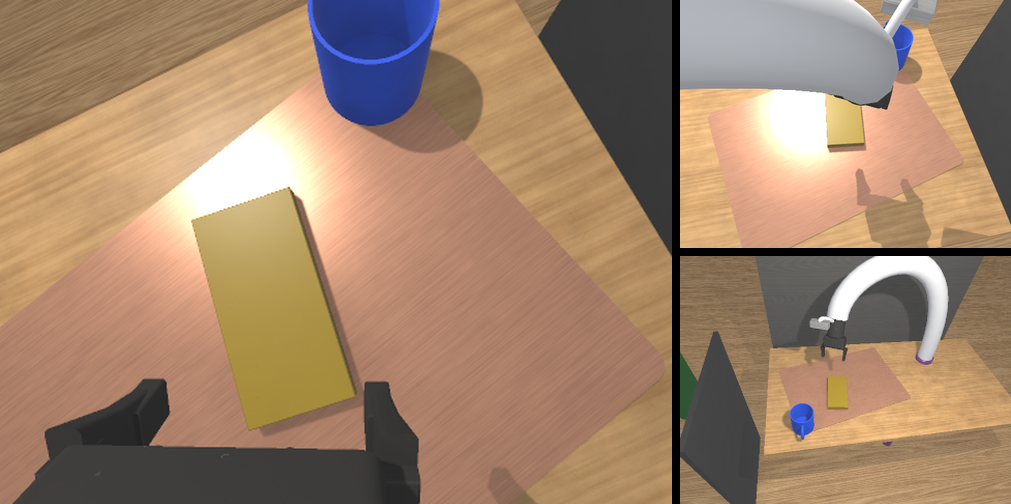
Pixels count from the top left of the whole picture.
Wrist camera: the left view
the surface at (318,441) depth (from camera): 31.4 centimetres.
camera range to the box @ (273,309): 30.9 centimetres.
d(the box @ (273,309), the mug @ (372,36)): 24.7 centimetres.
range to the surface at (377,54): 34.5 centimetres.
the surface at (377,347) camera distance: 31.9 centimetres.
